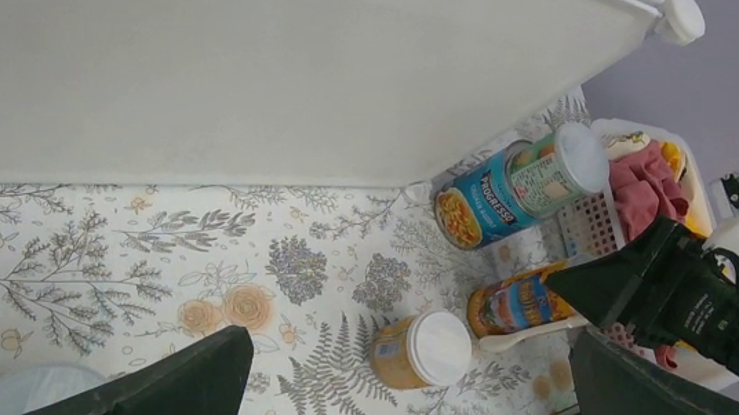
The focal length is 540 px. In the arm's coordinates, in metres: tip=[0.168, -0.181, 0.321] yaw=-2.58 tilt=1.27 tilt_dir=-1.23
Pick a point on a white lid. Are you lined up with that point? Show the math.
White lid: at (437, 342)
Going straight down, the gripper lands at: (164, 409)
Gap right in the picture ≈ 0.195 m
Gap up in the picture ≈ 0.060 m
Picture right, in the arm's axes = (cos(yaw), sin(yaw)) = (cos(-2.58), sin(-2.58)) = (-0.846, -0.533)
Picture up, in the arm's axes = (-sin(yaw), cos(yaw)) = (0.533, -0.846)
Move = gap right × picture right + gap up × picture up = 0.195 × (-0.846, -0.533) + 0.060 × (0.533, -0.846) = (-0.133, -0.155) m
Goal = tip + move = (0.168, -0.181) + (-0.133, -0.155) = (0.035, -0.336) m
Length of the move = √((-0.133)² + (-0.155)²) = 0.204 m
Lined up (within 0.02 m)? 0.204 ≥ 0.02, so no
